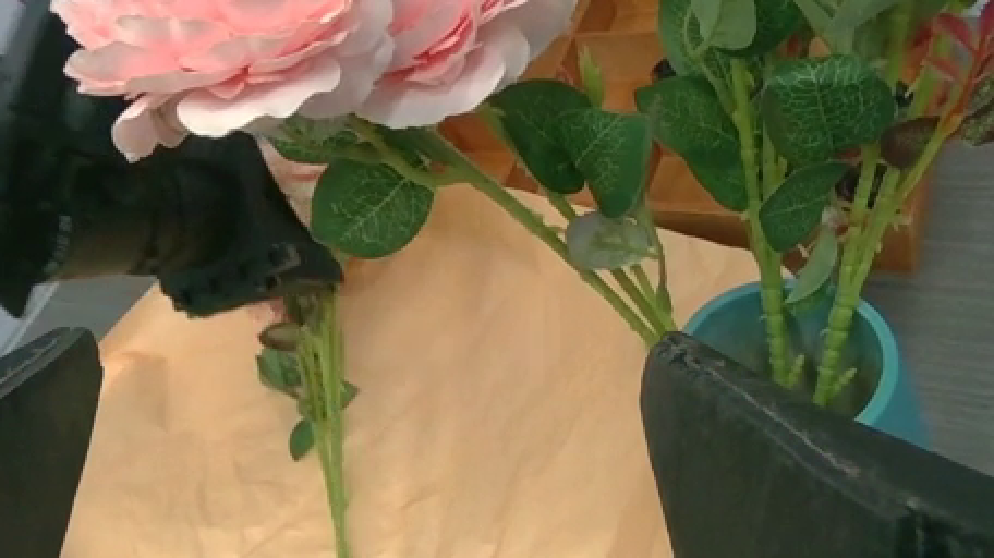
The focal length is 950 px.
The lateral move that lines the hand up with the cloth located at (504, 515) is seven centimetres to the right.
